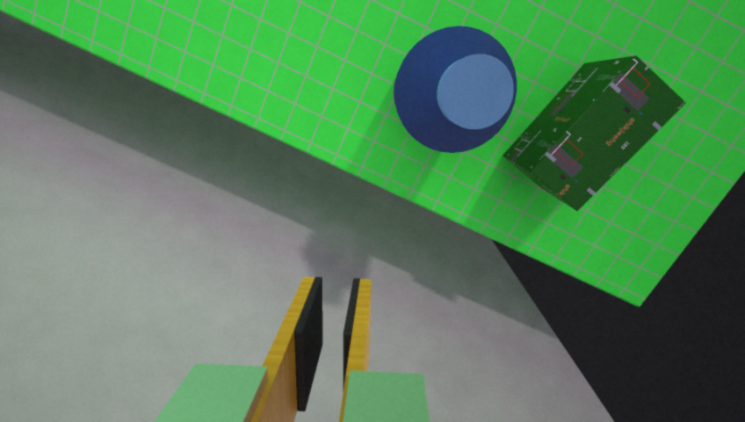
1. Along the viewing direction, how far away is the bottle located at (459,90) (millimeters)?
162
2. Along the viewing direction, how far away is the box located at (593,127) (millimeters)?
275
3. Along the viewing direction, how far away is the point at (251,4) (millimeters)?
331
4. Along the viewing direction, how far away is the point at (582,189) (millimeters)?
288
5. Along the viewing direction, how far away is the point at (628,289) (millimeters)?
391
6. right of the claw: the box located at (593,127)? Return a boolean.
True
7. Using the camera on my hand, how far up or down is the bottle located at (459,90) from where I point (millimeters)? Count down as positive.
-64
8. Operator question: is the bottle located at (459,90) to the gripper's left in this view? Return a boolean.
False
